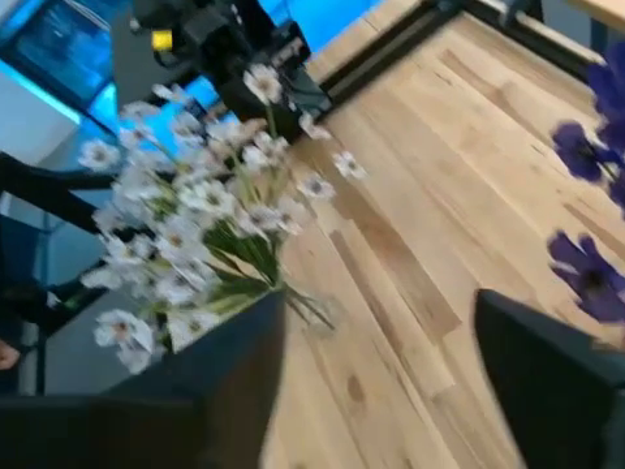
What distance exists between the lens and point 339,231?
2.095 feet

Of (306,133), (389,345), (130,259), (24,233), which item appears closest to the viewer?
(130,259)

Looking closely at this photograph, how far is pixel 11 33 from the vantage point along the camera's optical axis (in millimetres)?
2529

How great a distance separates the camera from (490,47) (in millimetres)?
648

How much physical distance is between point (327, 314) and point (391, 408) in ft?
0.50

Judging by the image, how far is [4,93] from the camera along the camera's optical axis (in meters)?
2.88

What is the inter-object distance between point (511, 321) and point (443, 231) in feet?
1.59

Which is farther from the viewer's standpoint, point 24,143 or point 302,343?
point 24,143

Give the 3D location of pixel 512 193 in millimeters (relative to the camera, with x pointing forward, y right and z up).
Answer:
(522, 256, 53)

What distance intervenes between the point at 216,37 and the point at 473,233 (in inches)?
15.08

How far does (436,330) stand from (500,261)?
0.371 ft

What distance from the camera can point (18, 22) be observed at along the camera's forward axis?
250.8cm

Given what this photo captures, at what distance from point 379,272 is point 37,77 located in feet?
9.86

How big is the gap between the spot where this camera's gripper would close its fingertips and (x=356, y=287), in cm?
47.6

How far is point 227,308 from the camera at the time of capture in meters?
0.40

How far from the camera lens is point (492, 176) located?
54.7cm

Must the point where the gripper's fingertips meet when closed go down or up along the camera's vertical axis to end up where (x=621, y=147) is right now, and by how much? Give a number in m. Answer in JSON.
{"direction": "up", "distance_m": 0.058}

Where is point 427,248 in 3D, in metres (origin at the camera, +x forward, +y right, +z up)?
(0.549, 0.153, -0.018)

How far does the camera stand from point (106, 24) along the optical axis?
2701 mm

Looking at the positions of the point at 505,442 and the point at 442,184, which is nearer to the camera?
the point at 505,442

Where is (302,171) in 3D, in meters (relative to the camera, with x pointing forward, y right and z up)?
(0.737, -0.015, 0.109)

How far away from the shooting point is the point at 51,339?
0.90 m

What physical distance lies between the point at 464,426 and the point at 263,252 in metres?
0.28

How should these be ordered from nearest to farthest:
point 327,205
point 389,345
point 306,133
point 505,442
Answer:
point 505,442, point 389,345, point 327,205, point 306,133

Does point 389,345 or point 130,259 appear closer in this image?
point 130,259

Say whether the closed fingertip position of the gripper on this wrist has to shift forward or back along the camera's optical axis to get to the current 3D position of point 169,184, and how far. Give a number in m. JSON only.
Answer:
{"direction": "forward", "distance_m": 0.236}

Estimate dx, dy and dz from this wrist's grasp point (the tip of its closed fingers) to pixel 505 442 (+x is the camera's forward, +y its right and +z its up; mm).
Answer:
(300, 175, -190)
